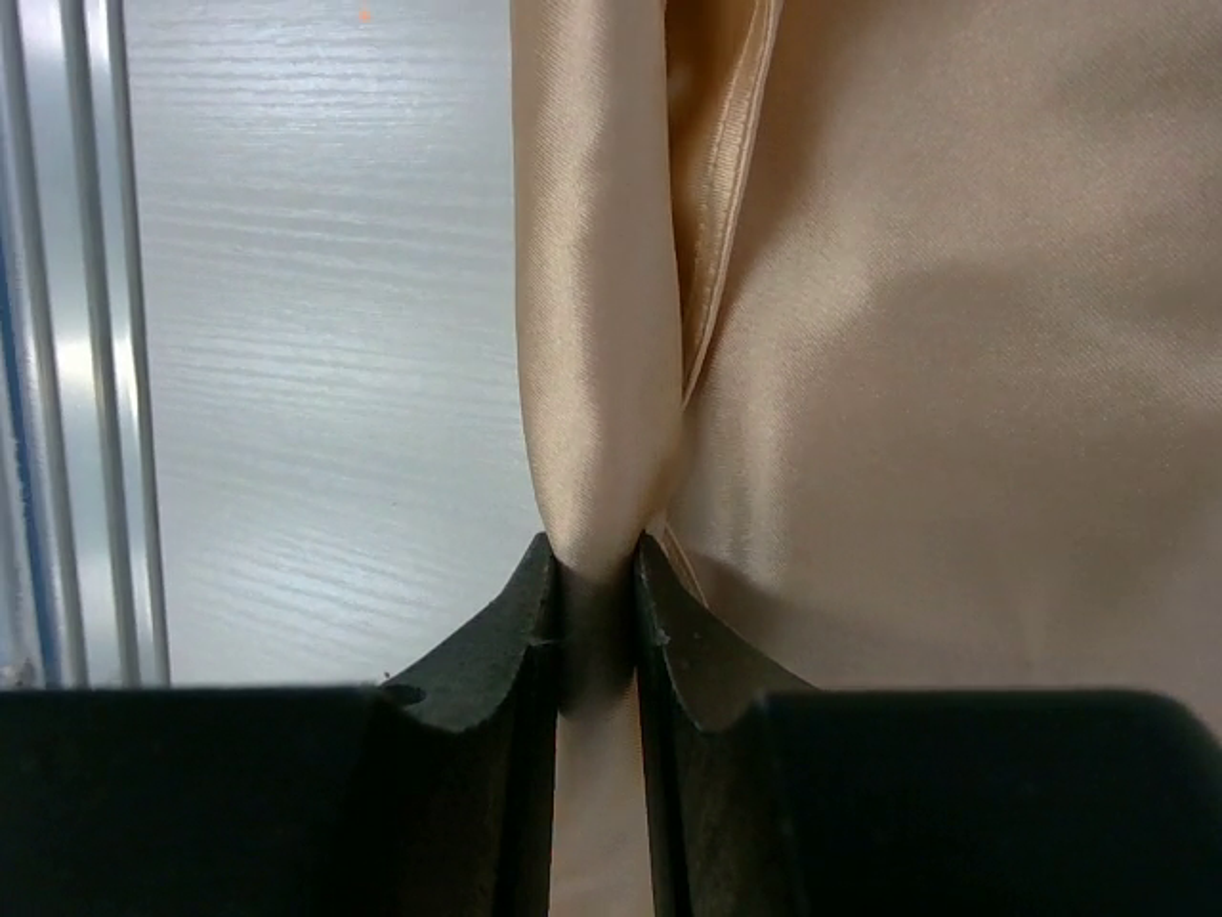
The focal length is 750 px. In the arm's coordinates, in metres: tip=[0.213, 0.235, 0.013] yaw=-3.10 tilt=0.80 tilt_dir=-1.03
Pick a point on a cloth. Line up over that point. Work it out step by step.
Cloth: at (871, 262)
Going straight down, the gripper lands at: (597, 564)
Offset right in the image ≈ 0.047 m
Offset up in the image ≈ 0.057 m
Image right, in the arm's axes = (cos(yaw), sin(yaw)) = (cos(-3.10), sin(-3.10)) = (-0.999, -0.042)
Image up, in the arm's axes = (-sin(yaw), cos(yaw)) = (0.042, -0.999)
Move = offset right × image right + offset up × image up = 0.047 × (-0.999, -0.042) + 0.057 × (0.042, -0.999) = (-0.045, -0.059) m
Goal = tip + move = (0.213, 0.235) + (-0.045, -0.059) = (0.168, 0.176) m
Distance to move = √((-0.045)² + (-0.059)²) = 0.074 m
Already lined up (within 0.02 m)? 0.074 ≥ 0.02, so no
